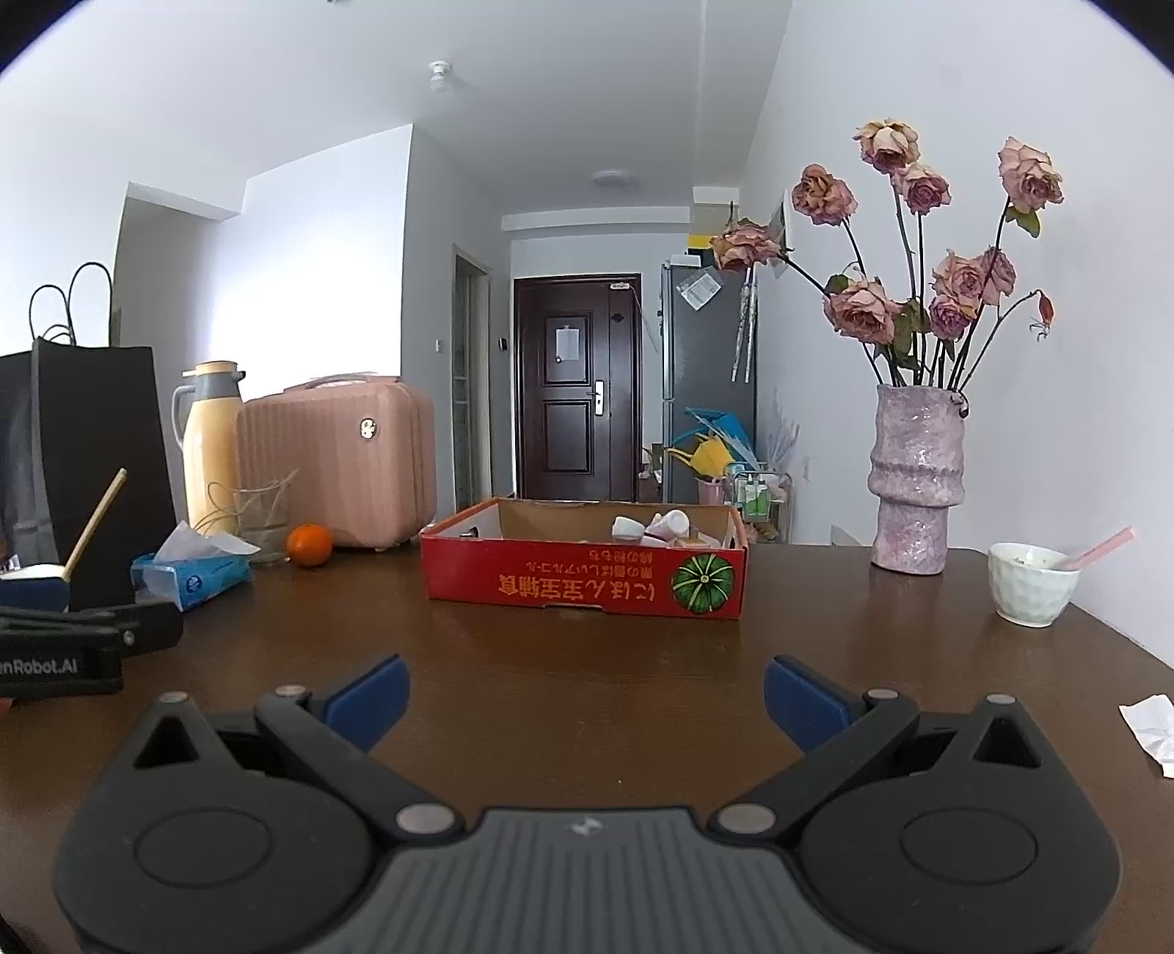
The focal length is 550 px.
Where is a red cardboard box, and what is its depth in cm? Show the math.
Position in the image: (587, 580)
Edge pixels: (421, 550), (747, 564)
Size in the image = √((747 − 421)² + (564 − 550)²) = 326 px
True size ≈ 31.8 cm
Depth = focal length × true size / size in the image = 550 × 31.8 / 326 = 53.7 cm
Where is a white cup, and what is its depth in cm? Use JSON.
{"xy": [1031, 583], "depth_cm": 40.5}
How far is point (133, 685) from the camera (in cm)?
32.2
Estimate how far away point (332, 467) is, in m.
0.689
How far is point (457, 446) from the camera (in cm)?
391.4
